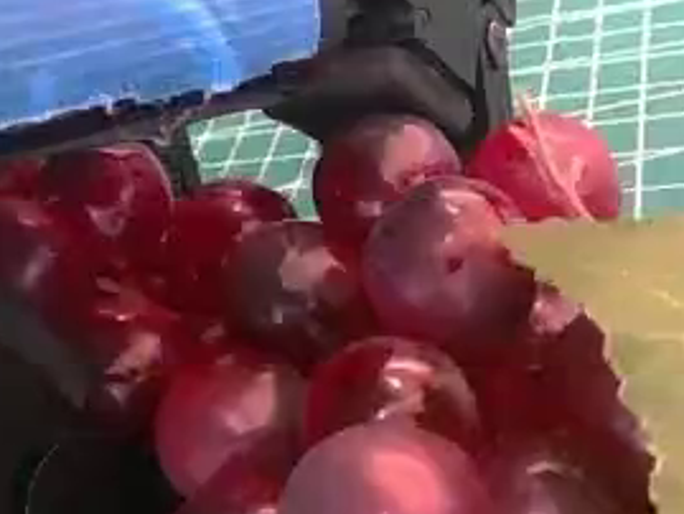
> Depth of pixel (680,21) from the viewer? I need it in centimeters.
21.0 cm
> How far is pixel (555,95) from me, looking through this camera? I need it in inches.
8.0 in
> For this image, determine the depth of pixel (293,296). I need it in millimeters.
108 mm
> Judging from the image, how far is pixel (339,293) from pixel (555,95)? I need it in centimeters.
11.2 cm
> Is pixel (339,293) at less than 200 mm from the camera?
yes
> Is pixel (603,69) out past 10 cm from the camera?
yes
